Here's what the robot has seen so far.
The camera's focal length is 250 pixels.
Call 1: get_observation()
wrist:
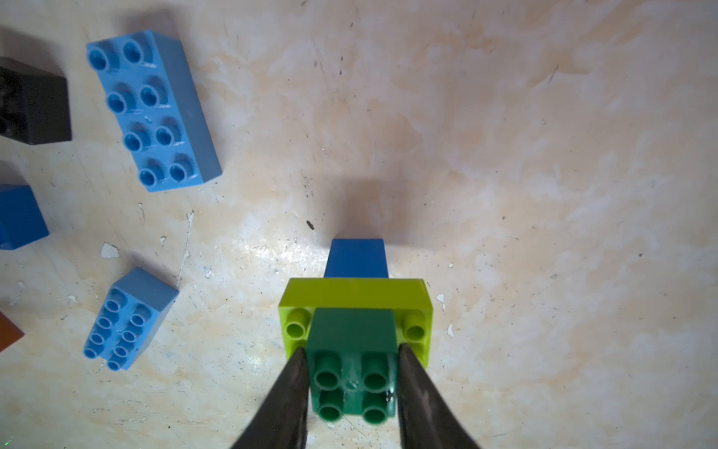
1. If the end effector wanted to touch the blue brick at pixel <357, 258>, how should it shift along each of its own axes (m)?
0.002 to the right; 0.007 up; 0.052 forward
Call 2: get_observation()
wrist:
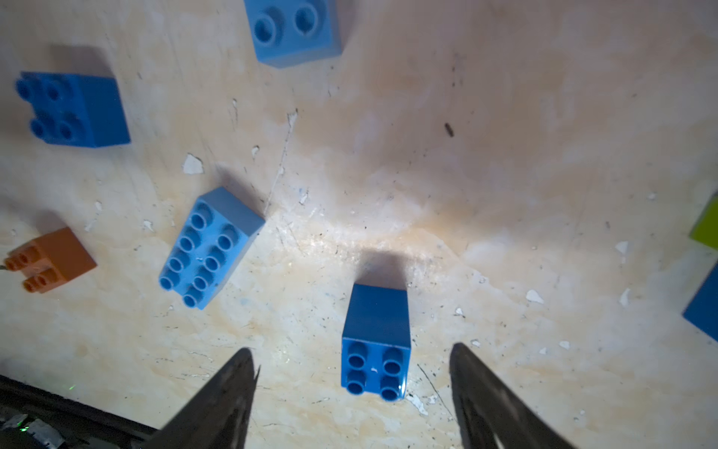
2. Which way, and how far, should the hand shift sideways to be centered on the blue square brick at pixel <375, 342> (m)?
0.011 to the right
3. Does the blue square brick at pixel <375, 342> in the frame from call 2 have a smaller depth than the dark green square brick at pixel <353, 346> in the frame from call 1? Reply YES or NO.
NO
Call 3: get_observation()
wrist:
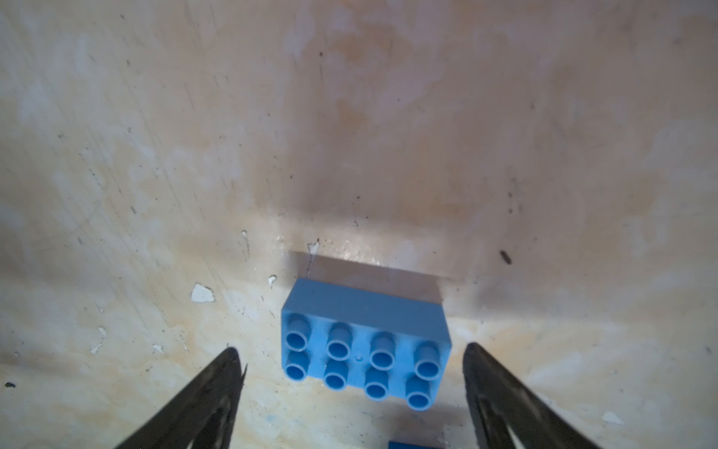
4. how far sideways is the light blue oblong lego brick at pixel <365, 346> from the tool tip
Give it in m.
0.005 to the right
